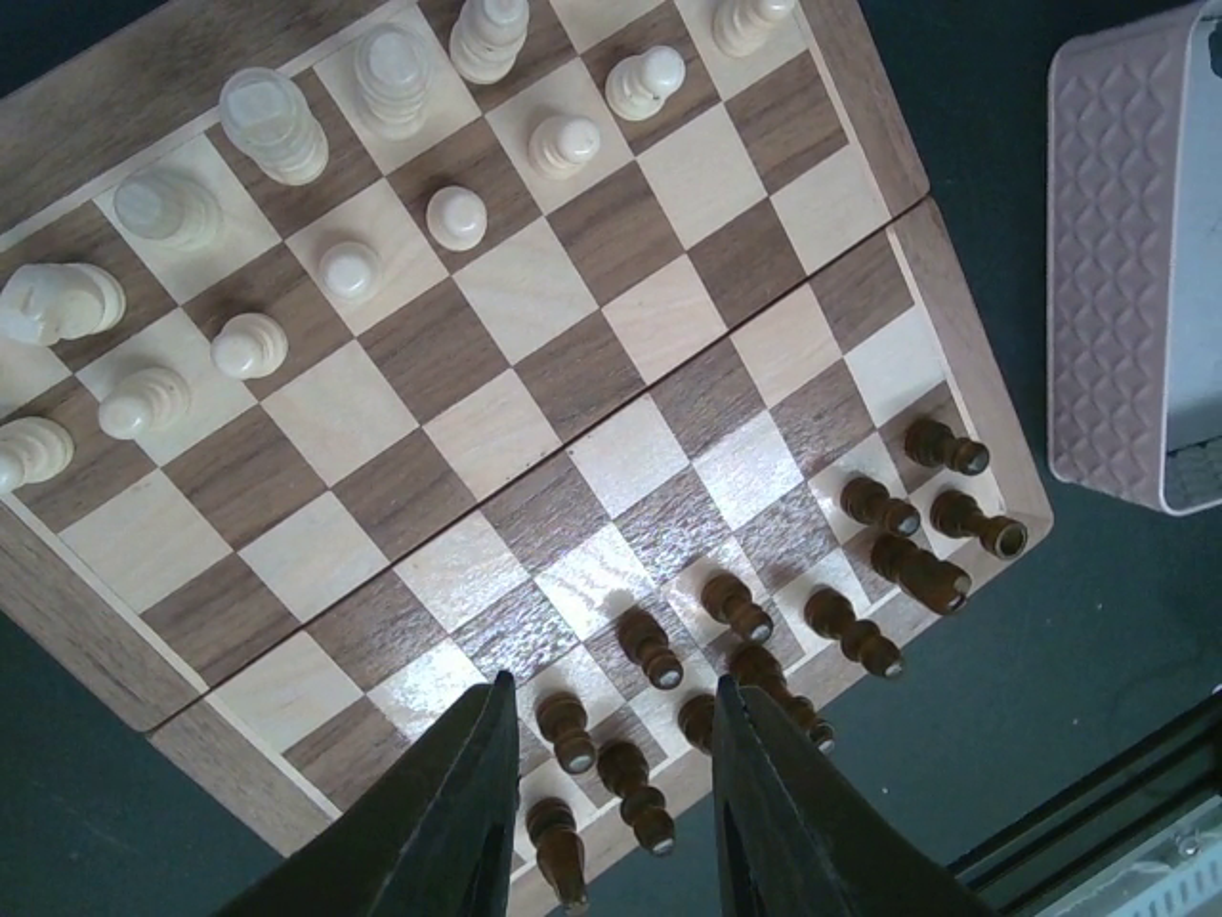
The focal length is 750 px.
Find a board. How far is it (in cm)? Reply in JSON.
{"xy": [604, 405], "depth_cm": 22.5}
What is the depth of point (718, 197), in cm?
21.8
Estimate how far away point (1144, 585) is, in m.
0.349
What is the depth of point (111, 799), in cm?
23.8
